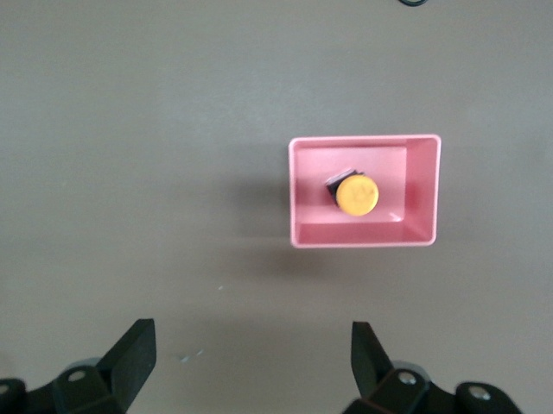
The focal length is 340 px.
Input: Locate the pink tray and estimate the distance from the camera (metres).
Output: (422,191), 0.353 m
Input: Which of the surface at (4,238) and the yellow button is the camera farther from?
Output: The surface at (4,238).
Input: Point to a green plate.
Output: The camera can't see the green plate from here.
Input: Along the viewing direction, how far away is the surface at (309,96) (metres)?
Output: 0.379 m.
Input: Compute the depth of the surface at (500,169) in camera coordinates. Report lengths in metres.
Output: 0.387 m.
